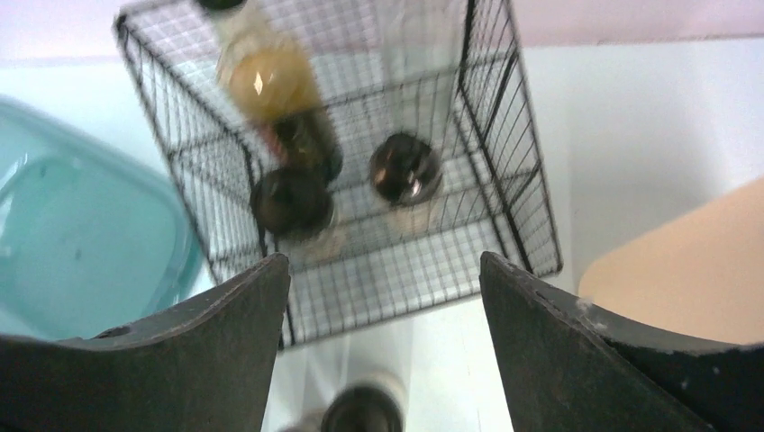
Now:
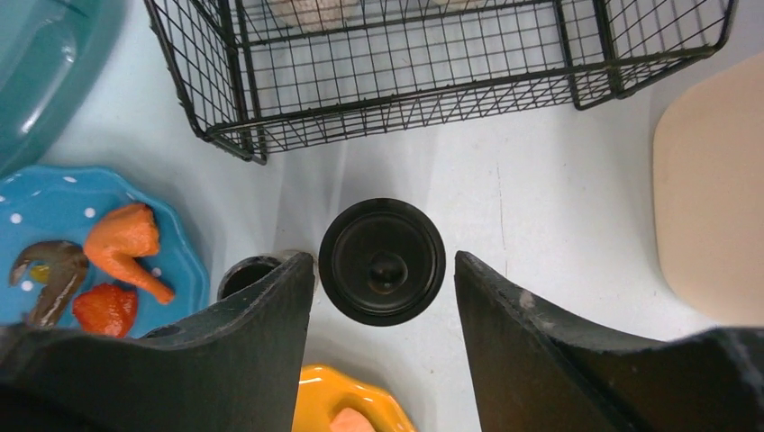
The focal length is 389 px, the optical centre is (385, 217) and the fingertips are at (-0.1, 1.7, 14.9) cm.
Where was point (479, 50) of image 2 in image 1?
[442, 258]
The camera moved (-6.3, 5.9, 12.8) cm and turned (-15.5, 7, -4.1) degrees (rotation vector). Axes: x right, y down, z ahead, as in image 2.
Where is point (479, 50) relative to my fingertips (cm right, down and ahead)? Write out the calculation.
Match in image 1: (442, 258)
Lens distortion: small
With the camera's turn undone = (442, 258) rotated by (15.5, -7, 4.1) degrees = (395, 154)
Disparity in y = 154 − 50 = 104 px
Pixels from centre = 154 − 217 = -63 px
Depth = (focal length × move down − pixels from centre × move ahead) ÷ disparity = (389 × 5.9 − (-63) × 12.8) ÷ 104 = (2295.1 − (-806.4)) ÷ 104 = 3101.5 ÷ 104 = 29.8 cm
Right of the camera = (x − centre x) × depth ÷ focal length = (479 − 385) × 29.8 ÷ 389 = 7.2 cm
Down from the camera = (y − centre y) × depth ÷ focal length = (50 − 217) × 29.8 ÷ 389 = -12.8 cm
Offset = (right, down, depth) − fingertips = (7.2, -12.8, 29.8) − (-0.1, 1.7, 14.9) = (7.3, -14.5, 14.9) cm
Between the fingers? no
